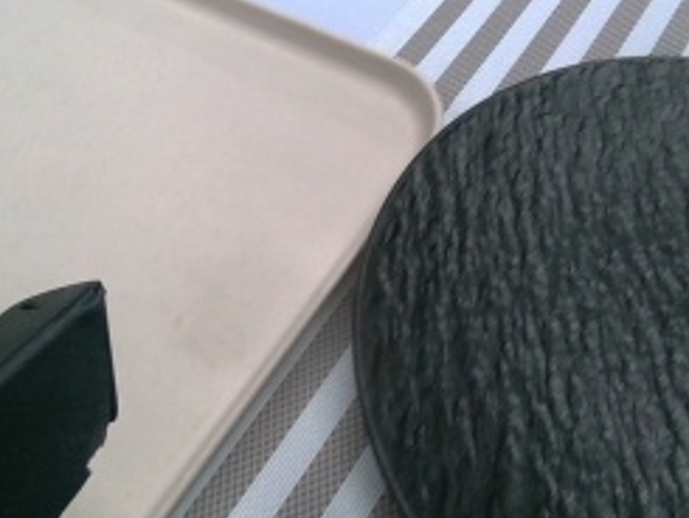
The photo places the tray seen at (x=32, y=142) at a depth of 0.25 m.
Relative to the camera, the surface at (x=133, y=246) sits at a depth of 0.22 m.
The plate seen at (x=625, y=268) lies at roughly 0.19 m from the camera.
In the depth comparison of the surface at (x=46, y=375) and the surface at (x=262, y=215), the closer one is the surface at (x=46, y=375).
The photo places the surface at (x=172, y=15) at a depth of 0.28 m.
